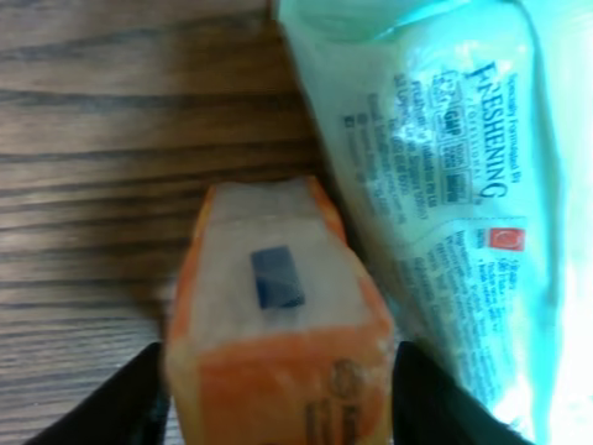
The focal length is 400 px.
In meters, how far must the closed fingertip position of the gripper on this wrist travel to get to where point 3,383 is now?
0.071

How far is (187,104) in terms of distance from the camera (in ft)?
0.257

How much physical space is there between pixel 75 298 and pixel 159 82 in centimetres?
5.5

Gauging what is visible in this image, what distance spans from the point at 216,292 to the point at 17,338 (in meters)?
0.068

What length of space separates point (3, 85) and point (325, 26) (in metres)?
0.061

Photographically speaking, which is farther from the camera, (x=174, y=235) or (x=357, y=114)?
(x=174, y=235)

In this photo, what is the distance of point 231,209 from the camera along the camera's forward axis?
78 millimetres

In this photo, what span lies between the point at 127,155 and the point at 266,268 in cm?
4.0

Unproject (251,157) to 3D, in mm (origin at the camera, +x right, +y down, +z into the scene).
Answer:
(-10, -14, 84)

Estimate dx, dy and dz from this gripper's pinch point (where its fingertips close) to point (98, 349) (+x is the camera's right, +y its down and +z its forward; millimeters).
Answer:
(-45, -2, 4)

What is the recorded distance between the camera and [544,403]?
0.286 ft

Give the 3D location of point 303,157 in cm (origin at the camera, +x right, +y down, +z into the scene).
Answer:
(0.1, -1.4, 8.5)

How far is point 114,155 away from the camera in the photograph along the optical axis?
81mm

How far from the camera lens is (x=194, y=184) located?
85mm

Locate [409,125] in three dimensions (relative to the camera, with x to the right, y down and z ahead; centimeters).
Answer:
(1.7, -1.5, 6.1)

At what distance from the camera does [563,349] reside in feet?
0.268

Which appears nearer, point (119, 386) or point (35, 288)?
point (119, 386)

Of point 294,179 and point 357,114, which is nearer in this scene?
point 357,114

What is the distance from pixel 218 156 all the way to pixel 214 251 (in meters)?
0.024

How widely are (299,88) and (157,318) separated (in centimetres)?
6.3

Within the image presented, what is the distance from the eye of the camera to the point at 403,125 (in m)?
0.061

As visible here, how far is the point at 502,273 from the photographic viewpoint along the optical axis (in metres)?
0.072

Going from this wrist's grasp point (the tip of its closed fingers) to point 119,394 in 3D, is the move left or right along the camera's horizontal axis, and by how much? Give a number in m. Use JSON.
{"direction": "left", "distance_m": 0.025}

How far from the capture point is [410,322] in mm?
77
